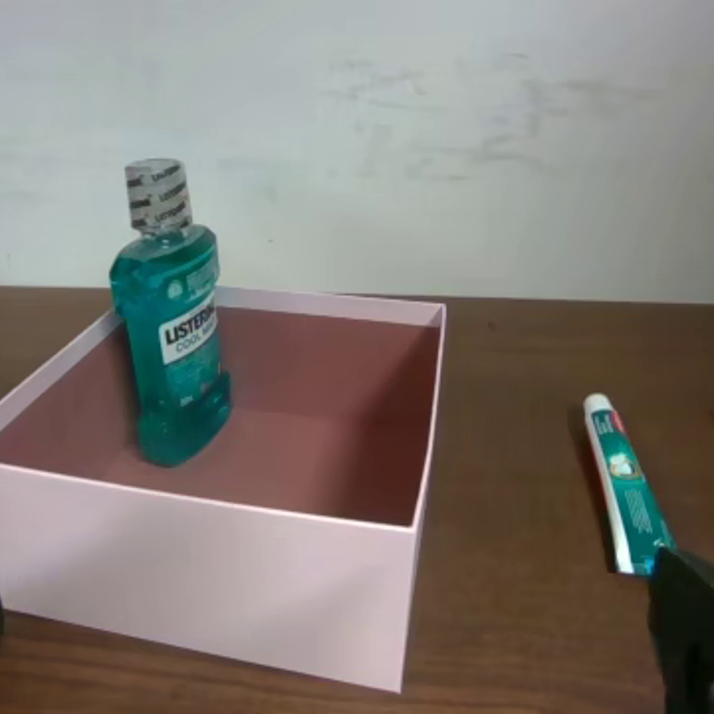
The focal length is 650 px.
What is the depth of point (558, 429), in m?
0.430
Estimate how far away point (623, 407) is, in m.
0.451
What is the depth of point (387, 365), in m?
0.405
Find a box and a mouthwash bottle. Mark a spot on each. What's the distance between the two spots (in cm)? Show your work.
Box: pixel (237, 556), depth ≈ 24.1 cm
Mouthwash bottle: pixel (165, 268), depth ≈ 33.7 cm
Gap in the image plane ≈ 13.0 cm
Depth gap = 33.7 − 24.1 = 9.6 cm
Distance = √(gap in the image plane² + depth gap²) = √(13.0² + 9.6²) = 16.2 cm
